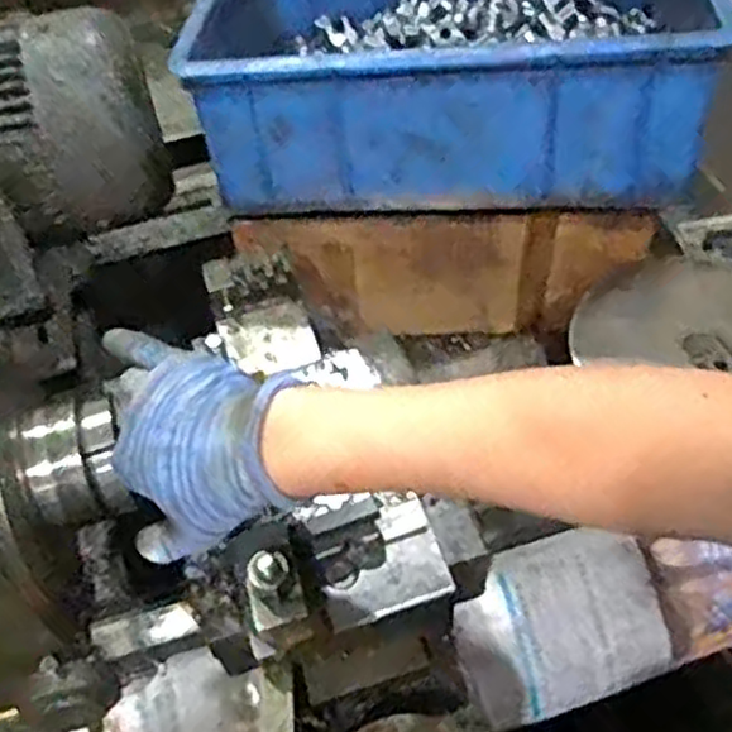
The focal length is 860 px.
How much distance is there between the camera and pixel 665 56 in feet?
1.871

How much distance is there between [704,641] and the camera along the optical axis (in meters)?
0.646

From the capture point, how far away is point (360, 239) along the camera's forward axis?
0.735m

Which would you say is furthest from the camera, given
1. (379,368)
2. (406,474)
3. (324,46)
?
(324,46)

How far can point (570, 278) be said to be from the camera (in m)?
0.762

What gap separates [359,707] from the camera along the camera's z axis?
19.16 inches

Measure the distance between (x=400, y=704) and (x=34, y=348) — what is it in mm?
442

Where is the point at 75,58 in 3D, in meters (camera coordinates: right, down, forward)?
(-0.238, -0.252, 0.678)

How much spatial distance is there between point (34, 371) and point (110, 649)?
0.285 m

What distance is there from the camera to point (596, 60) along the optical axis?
22.69 inches

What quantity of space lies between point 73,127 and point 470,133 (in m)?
0.319

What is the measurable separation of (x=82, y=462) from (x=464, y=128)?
35.9 cm

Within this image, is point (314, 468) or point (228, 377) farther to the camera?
point (228, 377)

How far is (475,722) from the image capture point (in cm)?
49.5

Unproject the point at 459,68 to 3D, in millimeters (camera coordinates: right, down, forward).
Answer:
(65, -208, 586)

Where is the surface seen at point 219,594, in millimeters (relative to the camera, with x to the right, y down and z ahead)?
(-90, 138, 533)

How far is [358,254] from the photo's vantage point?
29.44 inches

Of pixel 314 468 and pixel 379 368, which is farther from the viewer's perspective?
pixel 379 368

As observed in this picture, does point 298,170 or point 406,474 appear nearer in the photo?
point 406,474

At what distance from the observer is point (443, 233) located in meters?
0.720

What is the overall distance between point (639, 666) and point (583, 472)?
0.364 metres

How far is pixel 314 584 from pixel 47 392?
37.5cm

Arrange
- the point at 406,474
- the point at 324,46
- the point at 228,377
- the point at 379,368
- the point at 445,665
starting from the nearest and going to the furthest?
the point at 406,474 < the point at 228,377 < the point at 445,665 < the point at 379,368 < the point at 324,46
